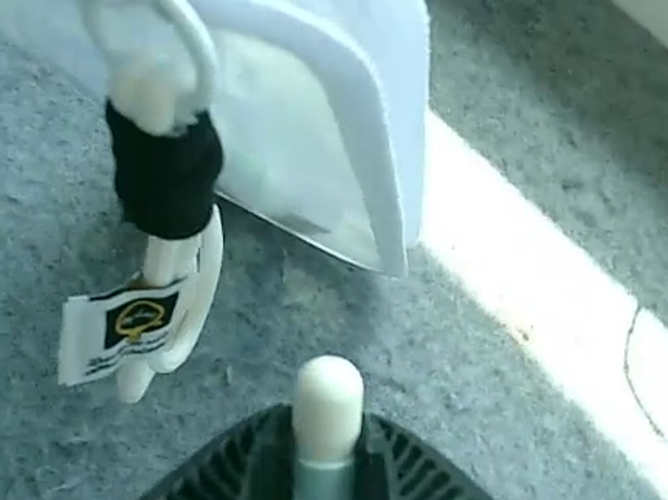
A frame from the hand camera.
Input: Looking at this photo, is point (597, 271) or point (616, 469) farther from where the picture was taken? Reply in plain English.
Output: It would be point (597, 271).
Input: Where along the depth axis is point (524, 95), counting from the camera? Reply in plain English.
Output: Estimated at 38.5 cm.
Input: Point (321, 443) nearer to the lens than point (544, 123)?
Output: Yes
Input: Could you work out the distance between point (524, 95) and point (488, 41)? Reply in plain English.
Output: It's about 4.0 cm.
